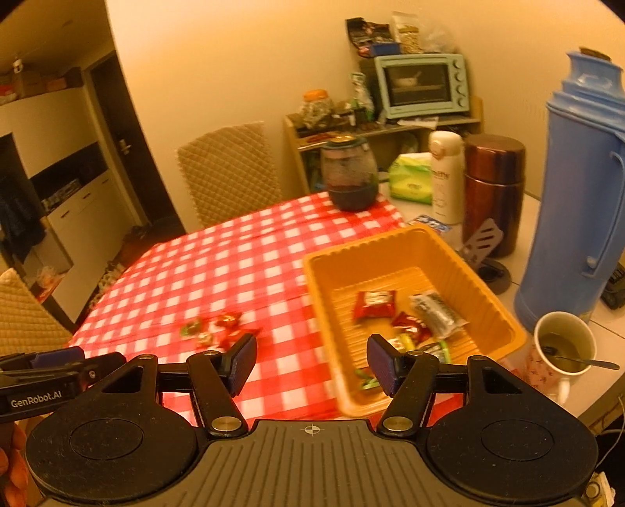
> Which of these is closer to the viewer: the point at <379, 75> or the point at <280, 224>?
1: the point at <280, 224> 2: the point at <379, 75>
1: the point at <280, 224>
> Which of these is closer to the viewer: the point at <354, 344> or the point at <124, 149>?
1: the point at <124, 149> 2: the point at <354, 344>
2: the point at <354, 344>
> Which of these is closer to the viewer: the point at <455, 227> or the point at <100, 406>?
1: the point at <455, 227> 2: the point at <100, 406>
2: the point at <100, 406>
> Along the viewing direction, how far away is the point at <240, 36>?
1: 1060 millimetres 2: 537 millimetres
1: 1060 millimetres
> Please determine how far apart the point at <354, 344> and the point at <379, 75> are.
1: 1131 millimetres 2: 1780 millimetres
1: 1131 millimetres
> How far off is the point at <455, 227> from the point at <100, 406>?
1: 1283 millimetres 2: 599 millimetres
2: 599 millimetres
